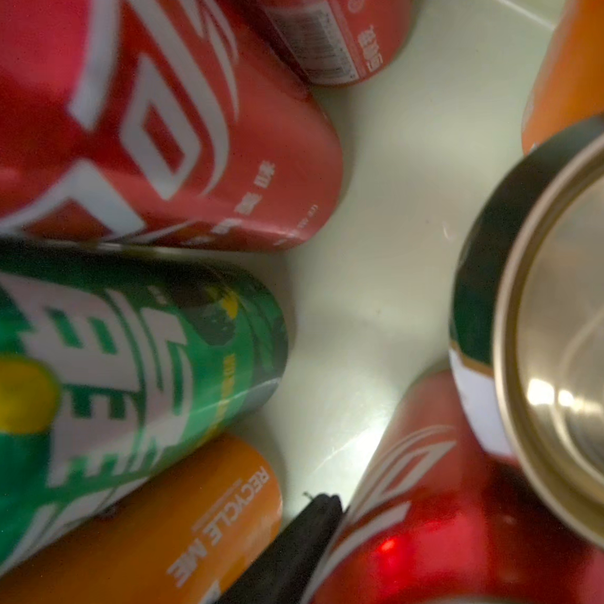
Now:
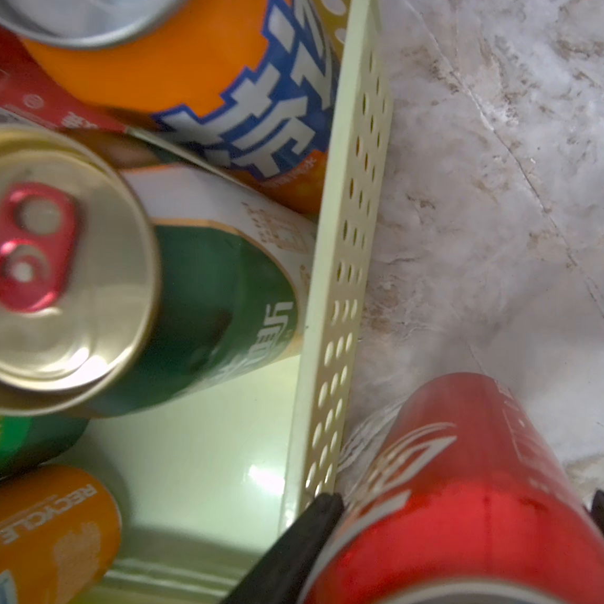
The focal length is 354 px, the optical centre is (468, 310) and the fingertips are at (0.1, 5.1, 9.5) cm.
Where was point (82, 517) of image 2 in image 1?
[262, 509]
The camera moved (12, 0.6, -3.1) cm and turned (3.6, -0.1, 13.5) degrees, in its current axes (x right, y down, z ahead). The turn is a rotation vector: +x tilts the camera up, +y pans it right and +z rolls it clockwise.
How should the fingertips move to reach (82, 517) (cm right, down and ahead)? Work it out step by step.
Match in image 1: (262, 509)
Lens distortion: small
Without the rotation = (262, 509) rotated by (-3.6, 0.1, -13.5) degrees = (311, 584)
Disparity in x = 311 − 82 = 229 px
Pixels from centre = 311 − 468 = -157 px
Depth = (focal length × move right − pixels from centre × move ahead) ÷ disparity = (354 × 12 − (-157) × (-3.1)) ÷ 229 = (4248 − 486.7) ÷ 229 = 3761.3 ÷ 229 = 16.4 cm
Right of the camera ≈ -17.9 cm
Down from the camera ≈ 9.0 cm
Offset = (right, down, depth) − fingertips = (-17.9, 9.0, 16.4) − (0.1, 5.1, 9.5) = (-18.0, 3.9, 6.9) cm
Between the fingers? no
